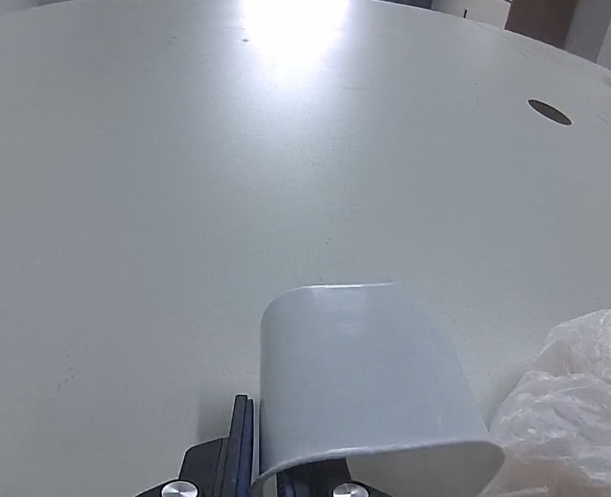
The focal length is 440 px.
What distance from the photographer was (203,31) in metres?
0.488

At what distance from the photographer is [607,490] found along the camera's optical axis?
0.261ft

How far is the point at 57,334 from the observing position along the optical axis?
163 millimetres

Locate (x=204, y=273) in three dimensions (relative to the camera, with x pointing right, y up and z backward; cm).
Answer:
(-4.6, -1.1, -19.9)

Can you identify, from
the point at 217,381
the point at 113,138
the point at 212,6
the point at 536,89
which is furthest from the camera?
the point at 212,6

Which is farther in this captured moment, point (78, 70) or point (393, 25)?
point (393, 25)

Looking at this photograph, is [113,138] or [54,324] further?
[113,138]

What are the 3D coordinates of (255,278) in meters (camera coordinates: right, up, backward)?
(-0.023, -0.014, -0.201)

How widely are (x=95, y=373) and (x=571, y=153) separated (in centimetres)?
44.4

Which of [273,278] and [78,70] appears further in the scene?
[78,70]

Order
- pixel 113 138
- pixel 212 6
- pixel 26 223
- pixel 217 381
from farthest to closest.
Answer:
pixel 212 6
pixel 113 138
pixel 26 223
pixel 217 381

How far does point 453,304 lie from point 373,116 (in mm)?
195

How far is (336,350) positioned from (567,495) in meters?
0.074

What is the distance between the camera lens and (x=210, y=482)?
0.260 feet

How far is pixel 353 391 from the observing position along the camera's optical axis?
3.72 inches

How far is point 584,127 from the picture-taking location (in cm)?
45.4

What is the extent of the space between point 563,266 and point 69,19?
71.9cm

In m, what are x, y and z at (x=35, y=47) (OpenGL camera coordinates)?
(-0.337, 0.276, -0.451)

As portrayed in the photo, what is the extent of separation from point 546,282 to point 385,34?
1.537 feet

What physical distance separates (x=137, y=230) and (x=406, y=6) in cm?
79.5

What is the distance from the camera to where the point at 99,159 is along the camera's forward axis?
261 millimetres

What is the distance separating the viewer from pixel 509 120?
403 mm

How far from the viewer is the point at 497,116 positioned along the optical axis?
40.3 cm
